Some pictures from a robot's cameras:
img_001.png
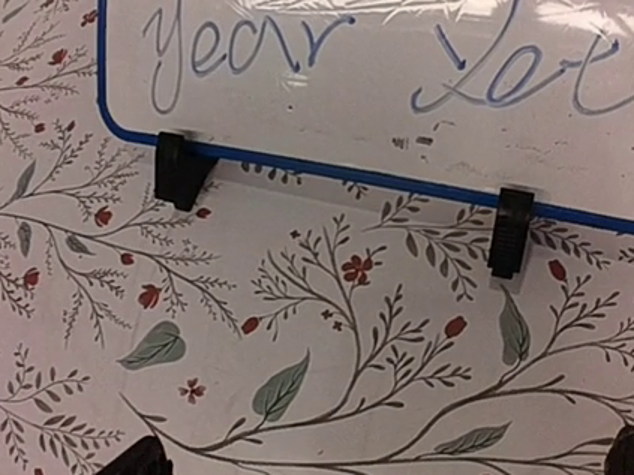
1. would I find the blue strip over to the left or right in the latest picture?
left
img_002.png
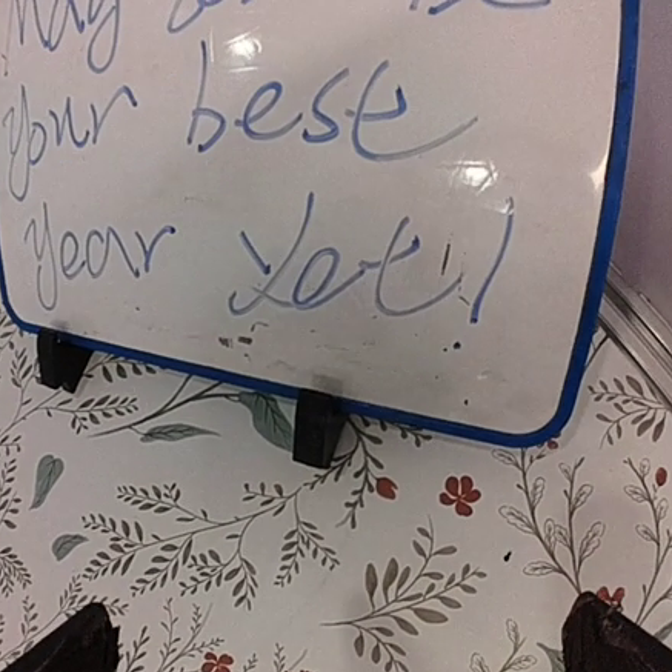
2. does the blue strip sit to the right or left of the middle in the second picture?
right
